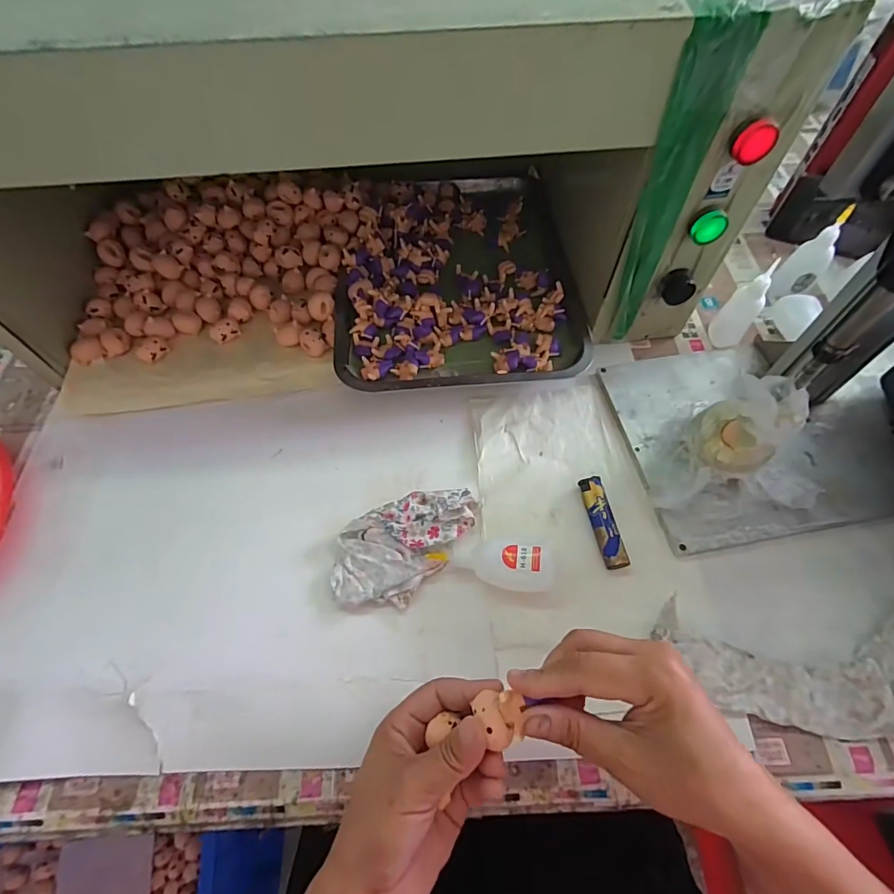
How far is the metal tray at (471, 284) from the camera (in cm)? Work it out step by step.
Edge pixels: (334, 310), (585, 310)
Actual span ≈ 29.0 cm
Apparent span = 585 - 334 = 251 px
Focal length ≈ 470 px
Distance = focal length × actual span / apparent span = 470 × 29.0 / 251 = 54.3 cm
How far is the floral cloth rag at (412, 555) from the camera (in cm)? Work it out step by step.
Edge pixels: (459, 488), (345, 608)
Actual span ≈ 14.2 cm
Apparent span = √((459 - 345)² + (608 - 488)²) = 166 px
Distance = focal length × actual span / apparent span = 470 × 14.2 / 166 = 40.2 cm
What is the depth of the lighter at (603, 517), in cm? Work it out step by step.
Edge pixels: (587, 477), (620, 569)
Actual span ≈ 8.5 cm
Apparent span = √((620 - 587)² + (569 - 477)²) = 98 px
Distance = focal length × actual span / apparent span = 470 × 8.5 / 98 = 40.8 cm
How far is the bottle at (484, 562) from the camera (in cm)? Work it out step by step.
Edge pixels: (427, 554), (554, 574)
Actual span ≈ 10.4 cm
Apparent span = √((554 - 427)² + (574 - 554)²) = 129 px
Distance = focal length × actual span / apparent span = 470 × 10.4 / 129 = 37.9 cm
